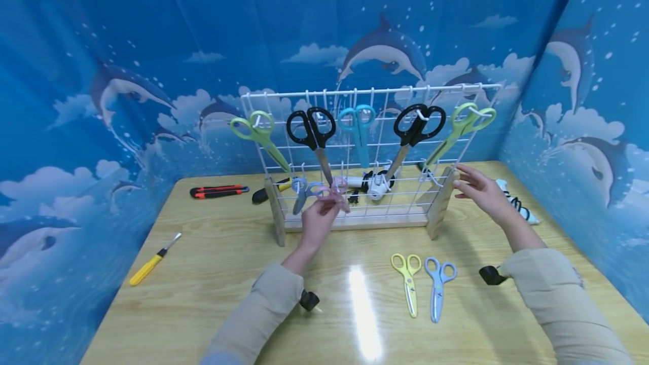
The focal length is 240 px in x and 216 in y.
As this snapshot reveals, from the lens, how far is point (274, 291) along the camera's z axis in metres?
0.37

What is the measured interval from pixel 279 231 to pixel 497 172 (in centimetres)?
66.1

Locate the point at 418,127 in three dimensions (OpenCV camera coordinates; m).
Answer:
(0.137, -0.091, 0.355)

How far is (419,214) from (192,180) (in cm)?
64.2

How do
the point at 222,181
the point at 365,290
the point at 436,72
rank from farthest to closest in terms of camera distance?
the point at 222,181 > the point at 436,72 > the point at 365,290

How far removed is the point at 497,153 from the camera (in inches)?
29.48

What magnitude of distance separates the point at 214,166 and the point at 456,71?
0.69m

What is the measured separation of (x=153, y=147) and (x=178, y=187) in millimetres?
134

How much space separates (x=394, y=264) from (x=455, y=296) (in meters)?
0.13

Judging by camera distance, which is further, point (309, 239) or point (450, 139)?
point (309, 239)

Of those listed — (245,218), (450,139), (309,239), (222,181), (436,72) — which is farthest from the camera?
(222,181)

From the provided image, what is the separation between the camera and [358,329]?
0.43 metres

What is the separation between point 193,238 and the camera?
586 mm

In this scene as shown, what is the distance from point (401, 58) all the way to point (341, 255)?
49.4cm

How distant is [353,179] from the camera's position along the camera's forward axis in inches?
27.14

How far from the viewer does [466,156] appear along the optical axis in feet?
2.43

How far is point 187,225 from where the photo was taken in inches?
24.04

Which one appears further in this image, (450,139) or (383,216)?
(383,216)

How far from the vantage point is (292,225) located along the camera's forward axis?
1.919 feet

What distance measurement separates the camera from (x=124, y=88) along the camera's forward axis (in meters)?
0.53

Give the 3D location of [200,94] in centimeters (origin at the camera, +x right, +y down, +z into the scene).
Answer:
(-28.6, -22.6, 55.4)

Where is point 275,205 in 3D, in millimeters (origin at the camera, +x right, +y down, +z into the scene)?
(-102, 50, 491)

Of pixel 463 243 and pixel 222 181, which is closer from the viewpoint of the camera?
pixel 463 243
